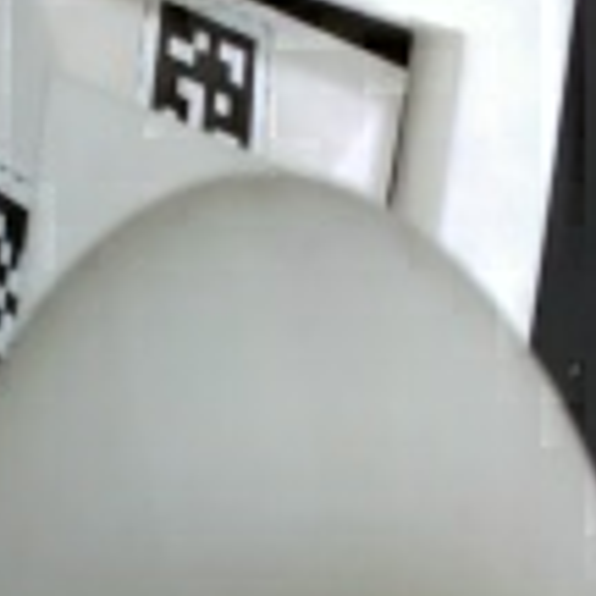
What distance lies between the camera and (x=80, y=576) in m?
0.063

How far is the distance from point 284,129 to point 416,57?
0.087 ft

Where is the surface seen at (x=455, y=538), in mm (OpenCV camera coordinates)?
(12, 10, 67)

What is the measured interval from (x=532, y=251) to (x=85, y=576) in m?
0.125

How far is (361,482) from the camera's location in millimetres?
66

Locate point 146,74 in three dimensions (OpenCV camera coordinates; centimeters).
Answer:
(-2.9, -2.4, 16.3)

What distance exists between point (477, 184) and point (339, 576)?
0.359 ft

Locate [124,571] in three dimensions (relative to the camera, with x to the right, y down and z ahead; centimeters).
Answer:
(-1.3, 1.1, 6.4)

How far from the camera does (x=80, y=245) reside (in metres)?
0.121

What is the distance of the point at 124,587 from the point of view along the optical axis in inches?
2.49

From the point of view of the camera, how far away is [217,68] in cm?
16.5

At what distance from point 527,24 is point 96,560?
0.125 metres

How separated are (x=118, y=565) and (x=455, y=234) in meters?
0.114

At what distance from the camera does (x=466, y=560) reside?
0.067 m

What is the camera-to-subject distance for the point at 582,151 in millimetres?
204

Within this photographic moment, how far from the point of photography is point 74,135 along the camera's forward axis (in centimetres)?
12.0

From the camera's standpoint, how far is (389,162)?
172 mm
